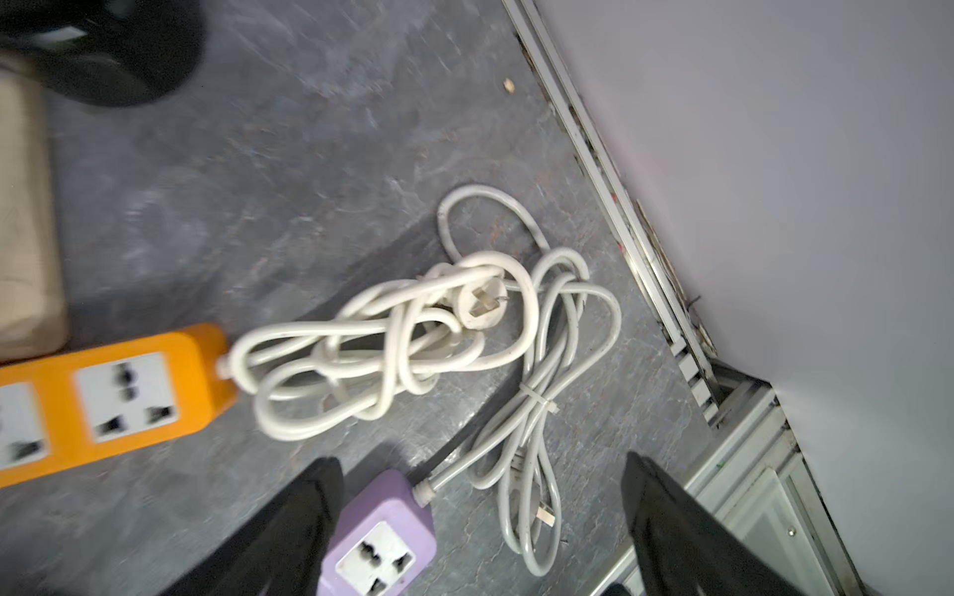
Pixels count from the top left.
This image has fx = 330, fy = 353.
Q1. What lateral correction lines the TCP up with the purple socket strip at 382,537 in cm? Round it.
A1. The sideways correction needed to align the end effector with the purple socket strip at 382,537 is 6 cm to the left.

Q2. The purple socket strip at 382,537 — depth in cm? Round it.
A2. Relative to the camera, the purple socket strip at 382,537 sits at a depth of 20 cm.

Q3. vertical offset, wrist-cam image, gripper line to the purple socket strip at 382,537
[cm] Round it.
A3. Aligning the fingers with the purple socket strip at 382,537, as seen in the wrist camera, takes a vertical move of 12 cm down.

